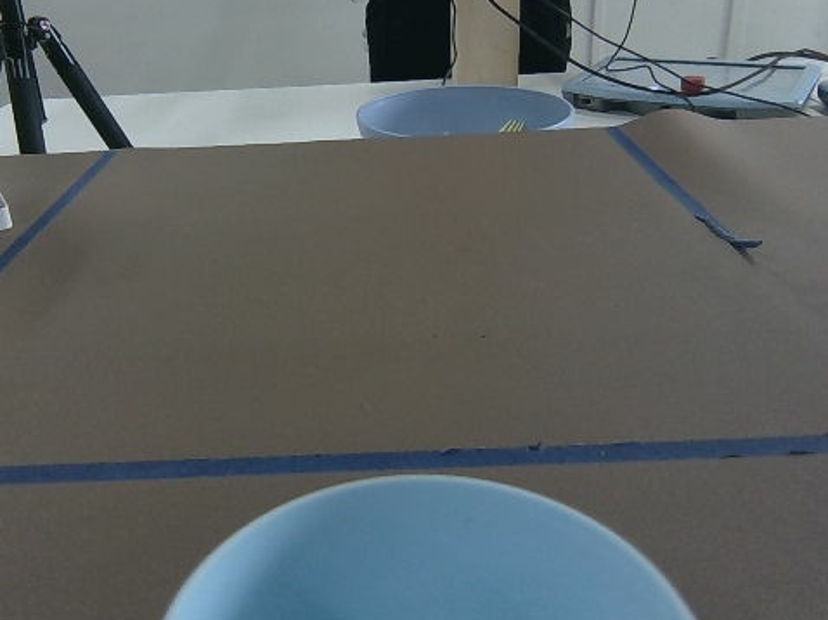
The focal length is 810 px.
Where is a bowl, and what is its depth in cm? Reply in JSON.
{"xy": [451, 109], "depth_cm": 81.1}
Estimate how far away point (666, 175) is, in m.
0.533
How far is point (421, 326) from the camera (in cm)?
36.7
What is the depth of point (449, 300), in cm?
38.9
